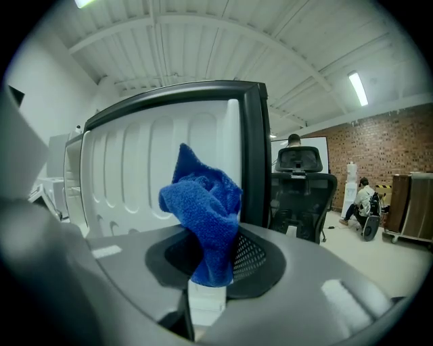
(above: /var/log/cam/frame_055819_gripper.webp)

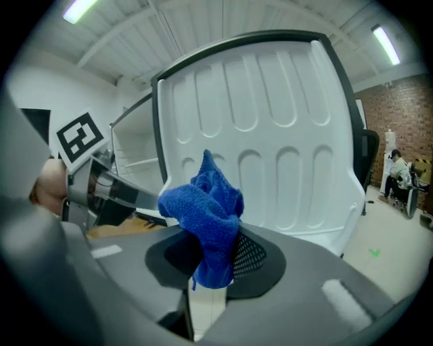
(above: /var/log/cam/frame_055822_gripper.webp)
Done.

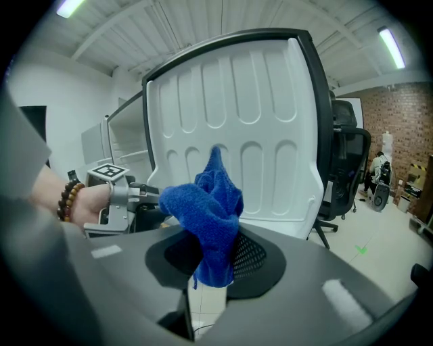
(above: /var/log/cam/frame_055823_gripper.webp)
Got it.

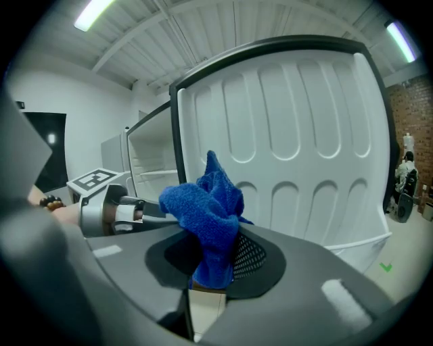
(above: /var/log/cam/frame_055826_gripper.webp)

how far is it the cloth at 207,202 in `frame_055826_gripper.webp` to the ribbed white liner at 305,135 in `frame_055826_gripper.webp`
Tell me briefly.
It comes to 5.8 inches.
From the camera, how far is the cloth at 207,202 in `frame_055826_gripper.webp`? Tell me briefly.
Somewhere near 3.1 inches.
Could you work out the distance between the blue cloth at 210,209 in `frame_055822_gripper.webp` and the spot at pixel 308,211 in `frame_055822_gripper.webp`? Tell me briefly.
~7.2 inches
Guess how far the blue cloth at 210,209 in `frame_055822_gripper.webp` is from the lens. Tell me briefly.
3.1 inches, roughly.
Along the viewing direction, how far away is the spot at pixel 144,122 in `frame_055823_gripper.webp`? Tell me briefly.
That's 8.6 inches.
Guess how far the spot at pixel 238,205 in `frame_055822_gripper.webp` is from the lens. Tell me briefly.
I'd estimate 3.8 inches.
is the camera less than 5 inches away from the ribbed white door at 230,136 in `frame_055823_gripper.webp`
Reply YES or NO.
NO
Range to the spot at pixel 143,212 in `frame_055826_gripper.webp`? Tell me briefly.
It's about 3.7 inches away.
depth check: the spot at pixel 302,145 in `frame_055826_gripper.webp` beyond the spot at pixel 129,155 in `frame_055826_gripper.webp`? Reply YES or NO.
NO
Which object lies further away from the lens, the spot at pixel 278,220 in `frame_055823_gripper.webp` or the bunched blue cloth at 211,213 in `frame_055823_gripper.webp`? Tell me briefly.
The spot at pixel 278,220 in `frame_055823_gripper.webp` is further.
